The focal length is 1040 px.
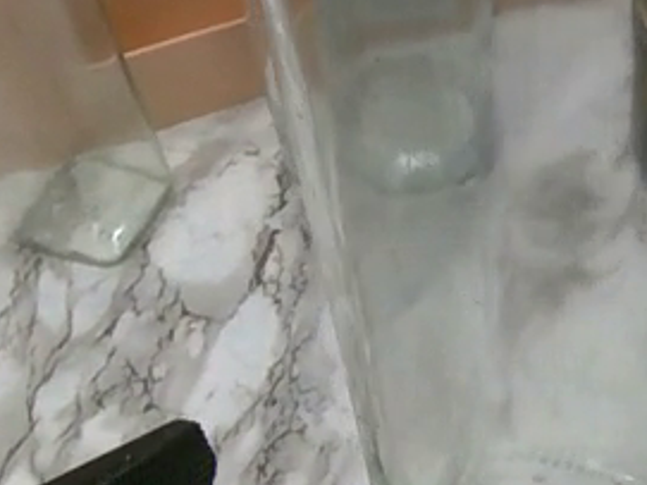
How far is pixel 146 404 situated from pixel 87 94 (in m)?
0.112

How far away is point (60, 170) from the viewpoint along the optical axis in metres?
0.419

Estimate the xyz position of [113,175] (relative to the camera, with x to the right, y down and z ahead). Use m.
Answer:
(-0.079, -0.025, 0.432)

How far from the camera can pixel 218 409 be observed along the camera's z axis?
1.270 feet

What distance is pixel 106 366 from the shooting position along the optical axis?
40.7cm

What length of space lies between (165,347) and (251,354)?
0.107 feet

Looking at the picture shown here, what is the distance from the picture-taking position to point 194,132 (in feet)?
1.573

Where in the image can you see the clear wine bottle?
[521, 278]

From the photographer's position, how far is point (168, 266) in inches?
17.03

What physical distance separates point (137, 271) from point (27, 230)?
0.149 feet

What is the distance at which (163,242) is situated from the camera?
442 mm

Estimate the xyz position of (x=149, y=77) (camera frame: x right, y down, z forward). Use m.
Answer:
(-0.069, -0.068, 0.461)

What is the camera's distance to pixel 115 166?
42.8cm

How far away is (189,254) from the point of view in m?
0.435
